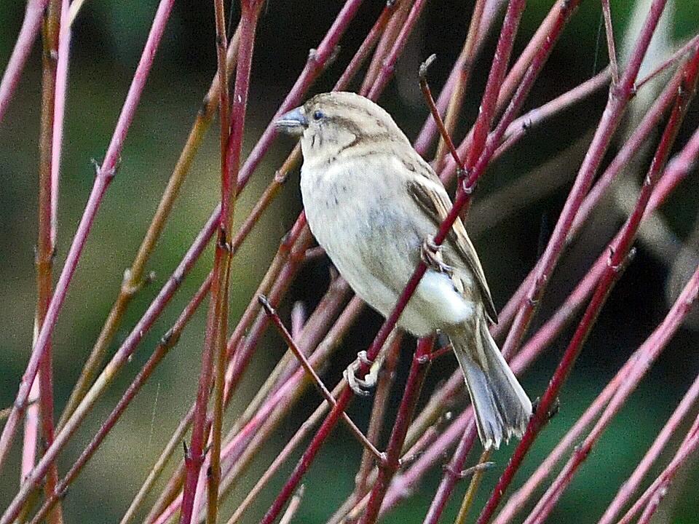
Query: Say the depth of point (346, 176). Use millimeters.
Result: ~567 mm
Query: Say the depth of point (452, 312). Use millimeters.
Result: ~559 mm
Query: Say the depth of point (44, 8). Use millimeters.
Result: ~455 mm
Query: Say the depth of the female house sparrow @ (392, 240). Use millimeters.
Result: ~553 mm
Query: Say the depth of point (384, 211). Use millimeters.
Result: ~555 mm
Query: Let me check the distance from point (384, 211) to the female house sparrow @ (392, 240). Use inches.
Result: ~0.4 in
